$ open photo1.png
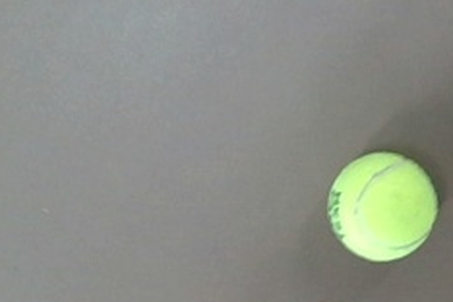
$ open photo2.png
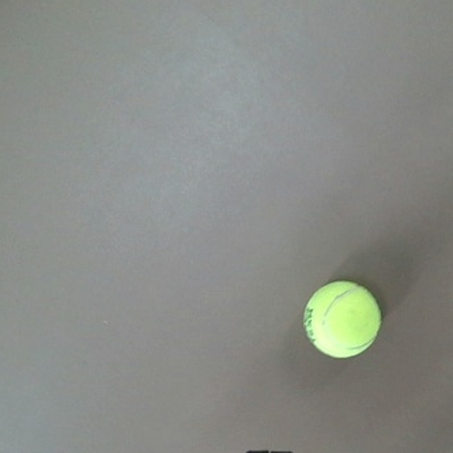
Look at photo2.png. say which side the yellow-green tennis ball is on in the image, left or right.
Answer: Right.
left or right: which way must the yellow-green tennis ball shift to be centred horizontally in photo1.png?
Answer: Left.
